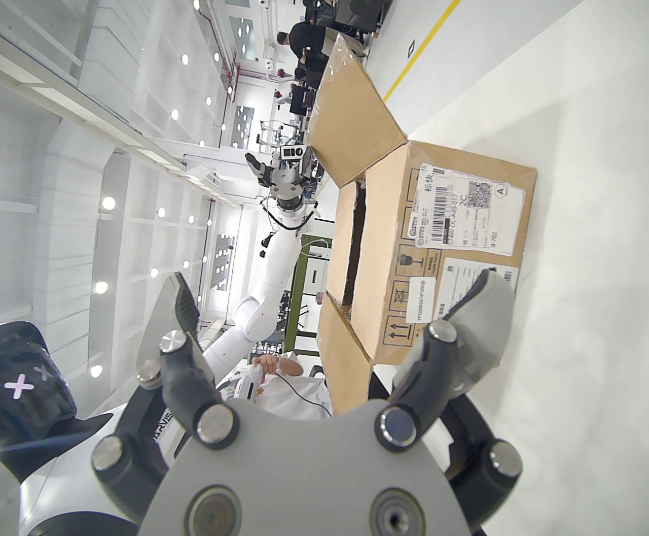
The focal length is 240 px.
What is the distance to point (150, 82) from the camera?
4396mm

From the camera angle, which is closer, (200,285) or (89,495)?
(89,495)

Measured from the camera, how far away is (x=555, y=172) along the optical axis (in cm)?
22.7

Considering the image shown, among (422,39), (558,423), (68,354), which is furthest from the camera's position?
(68,354)

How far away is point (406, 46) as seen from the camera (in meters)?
2.094

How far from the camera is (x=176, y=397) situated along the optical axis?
64 mm

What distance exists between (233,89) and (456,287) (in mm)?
8283

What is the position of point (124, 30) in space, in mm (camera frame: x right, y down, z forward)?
(-3236, -3858, 3687)

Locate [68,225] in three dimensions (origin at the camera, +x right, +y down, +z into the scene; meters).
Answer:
(-4.092, -0.538, 3.794)

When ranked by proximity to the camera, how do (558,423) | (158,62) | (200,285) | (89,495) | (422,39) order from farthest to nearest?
1. (200,285)
2. (158,62)
3. (422,39)
4. (89,495)
5. (558,423)

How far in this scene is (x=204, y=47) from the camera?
5.576m

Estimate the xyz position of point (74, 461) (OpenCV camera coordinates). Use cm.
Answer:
(-37.6, 31.9, 33.2)

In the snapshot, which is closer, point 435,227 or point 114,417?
point 435,227

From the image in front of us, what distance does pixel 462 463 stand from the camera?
6.8 centimetres

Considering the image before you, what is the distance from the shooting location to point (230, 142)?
6.791 meters

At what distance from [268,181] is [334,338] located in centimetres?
34.1

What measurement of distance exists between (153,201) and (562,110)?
675.6 centimetres

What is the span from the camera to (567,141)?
215mm

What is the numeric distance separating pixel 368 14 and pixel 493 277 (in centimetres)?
431.3

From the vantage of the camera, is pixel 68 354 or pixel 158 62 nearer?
pixel 68 354

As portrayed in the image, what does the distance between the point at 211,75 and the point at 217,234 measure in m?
4.288

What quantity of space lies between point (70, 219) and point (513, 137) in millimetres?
5604

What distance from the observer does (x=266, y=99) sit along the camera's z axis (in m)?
6.480
